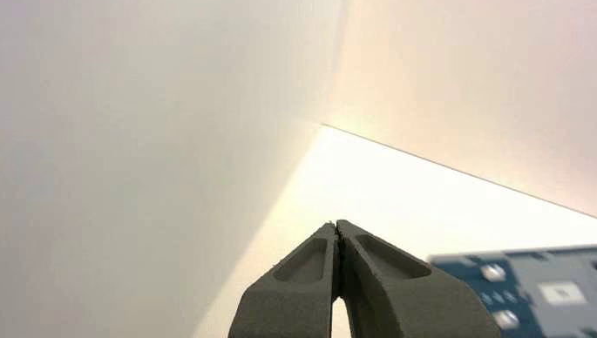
1. What's the z-distance of the surface at (471, 191) from the camera?
about 67.2 cm
2. What's the z-distance of the surface at (424, 238) from the camera?
about 60.2 cm
3. What's the z-distance of the surface at (452, 176) from the camera?
about 69.5 cm
4. What's the z-distance of the surface at (315, 10) from the camera?
about 49.9 cm
5. What's the z-distance of the surface at (236, 8) from the camera?
about 33.9 cm
6. What's the z-distance of the surface at (238, 158) from the camera?
about 44.5 cm
7. From this vantage point, how far off is the surface at (323, 10)?
about 52.4 cm
